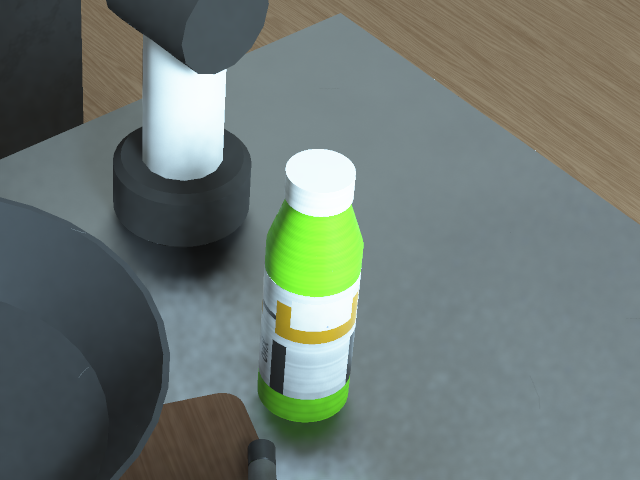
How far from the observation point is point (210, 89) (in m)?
0.928

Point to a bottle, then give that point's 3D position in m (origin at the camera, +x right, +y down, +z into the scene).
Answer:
(310, 290), at (-0.004, 0.022, 0.832)

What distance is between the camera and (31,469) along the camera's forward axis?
845mm

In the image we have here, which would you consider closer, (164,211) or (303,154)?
(303,154)

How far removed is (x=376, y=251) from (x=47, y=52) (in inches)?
20.09

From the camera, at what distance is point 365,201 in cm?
101.0

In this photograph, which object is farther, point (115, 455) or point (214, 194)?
point (214, 194)

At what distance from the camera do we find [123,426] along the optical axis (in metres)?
0.851

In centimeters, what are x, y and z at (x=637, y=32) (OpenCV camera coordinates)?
(41.2, -26.9, 249.5)

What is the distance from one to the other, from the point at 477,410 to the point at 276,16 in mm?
1619

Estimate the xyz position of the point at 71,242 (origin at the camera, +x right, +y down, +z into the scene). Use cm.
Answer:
(-11.7, 0.1, 90.7)

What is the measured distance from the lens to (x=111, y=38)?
2.410 metres

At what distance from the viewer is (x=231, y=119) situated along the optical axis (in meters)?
1.056

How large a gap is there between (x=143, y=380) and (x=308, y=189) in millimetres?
121

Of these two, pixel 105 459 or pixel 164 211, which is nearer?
pixel 105 459

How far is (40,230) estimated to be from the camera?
91.4 cm

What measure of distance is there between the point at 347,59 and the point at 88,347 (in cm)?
28.7

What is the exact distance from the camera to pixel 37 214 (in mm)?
914
